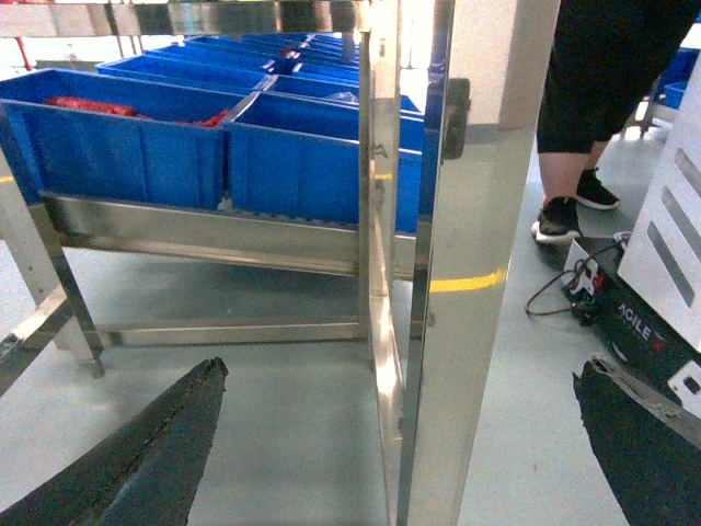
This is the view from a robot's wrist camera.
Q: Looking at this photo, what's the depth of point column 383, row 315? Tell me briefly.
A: The distance from the camera to point column 383, row 315 is 77.0 cm.
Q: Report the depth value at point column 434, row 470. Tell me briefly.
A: The z-distance from the camera to point column 434, row 470 is 28.6 cm.
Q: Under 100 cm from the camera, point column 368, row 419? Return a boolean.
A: true
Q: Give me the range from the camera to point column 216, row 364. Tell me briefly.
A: In this image, the depth of point column 216, row 364 is roughly 10.3 cm.
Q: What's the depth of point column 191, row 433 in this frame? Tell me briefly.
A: The z-distance from the camera to point column 191, row 433 is 8.7 cm.
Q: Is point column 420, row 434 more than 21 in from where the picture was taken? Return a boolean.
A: false
